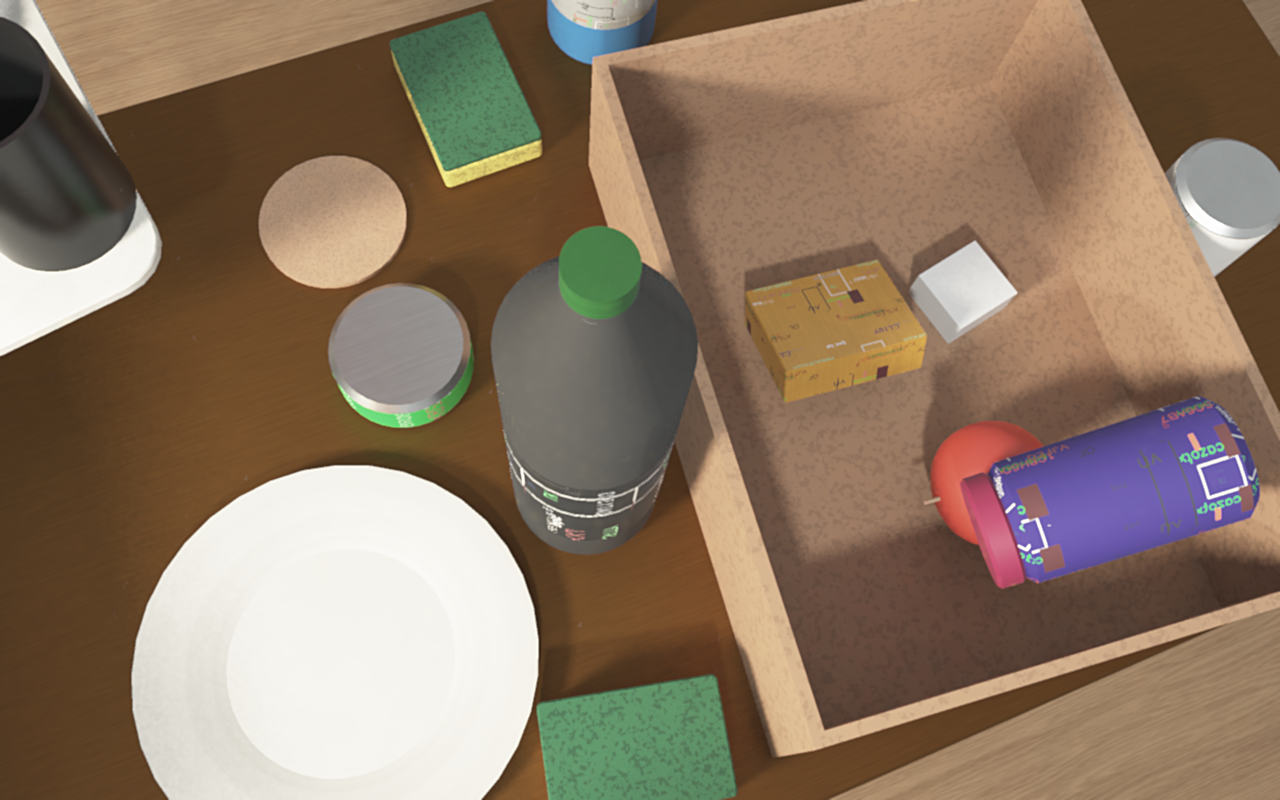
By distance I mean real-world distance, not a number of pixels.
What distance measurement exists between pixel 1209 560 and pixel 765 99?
40.0 centimetres

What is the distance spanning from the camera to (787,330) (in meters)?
0.70

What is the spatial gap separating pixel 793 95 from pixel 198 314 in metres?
0.41

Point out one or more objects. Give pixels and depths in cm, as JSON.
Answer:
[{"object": "block", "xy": [961, 292], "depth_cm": 73.5}, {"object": "box", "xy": [833, 330], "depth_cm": 69.9}]

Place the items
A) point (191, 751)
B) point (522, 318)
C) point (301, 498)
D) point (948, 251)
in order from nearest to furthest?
point (522, 318) → point (191, 751) → point (301, 498) → point (948, 251)

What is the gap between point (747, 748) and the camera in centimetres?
66.4

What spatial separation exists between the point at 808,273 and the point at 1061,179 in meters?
0.18

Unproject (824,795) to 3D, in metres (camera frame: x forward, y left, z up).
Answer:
(0.658, -0.105, -0.226)

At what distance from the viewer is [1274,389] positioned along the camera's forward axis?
0.76m

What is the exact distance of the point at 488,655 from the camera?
661 mm

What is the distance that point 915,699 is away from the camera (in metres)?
0.68

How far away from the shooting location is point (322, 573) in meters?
0.68

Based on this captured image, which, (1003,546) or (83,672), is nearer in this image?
(1003,546)

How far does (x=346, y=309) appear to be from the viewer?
0.70 m

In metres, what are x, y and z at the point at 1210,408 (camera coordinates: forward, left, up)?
(0.578, -0.286, -0.004)

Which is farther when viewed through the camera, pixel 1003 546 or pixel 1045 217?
pixel 1045 217

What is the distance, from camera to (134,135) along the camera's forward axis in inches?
30.21

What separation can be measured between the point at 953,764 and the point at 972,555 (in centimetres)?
65.5
